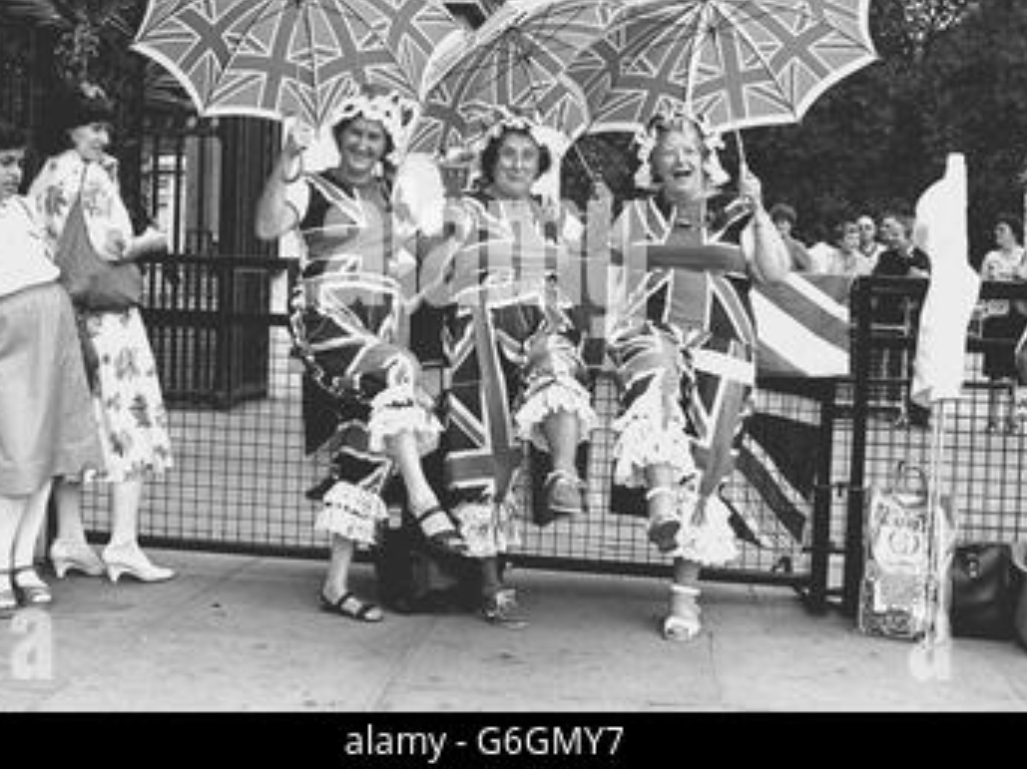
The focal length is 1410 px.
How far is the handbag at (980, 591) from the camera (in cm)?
525.0
